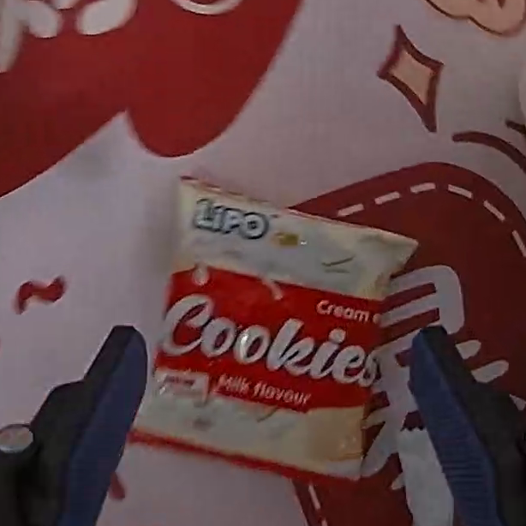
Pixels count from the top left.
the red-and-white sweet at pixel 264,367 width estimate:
2 inches
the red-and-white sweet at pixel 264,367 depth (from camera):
5 inches
